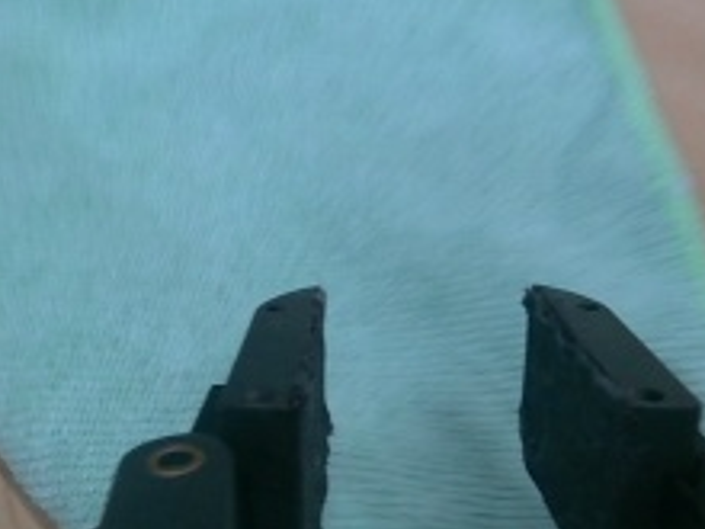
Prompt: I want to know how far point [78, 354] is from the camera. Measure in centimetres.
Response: 13.7 cm or so.

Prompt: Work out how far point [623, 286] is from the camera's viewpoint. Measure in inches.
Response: 5.0 in from the camera.

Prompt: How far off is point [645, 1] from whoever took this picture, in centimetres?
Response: Somewhere near 19.7 cm.

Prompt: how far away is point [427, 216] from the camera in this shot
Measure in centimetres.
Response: Roughly 14.8 cm from the viewpoint.

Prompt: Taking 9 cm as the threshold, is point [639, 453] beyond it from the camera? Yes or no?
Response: no

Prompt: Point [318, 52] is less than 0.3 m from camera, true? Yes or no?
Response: yes

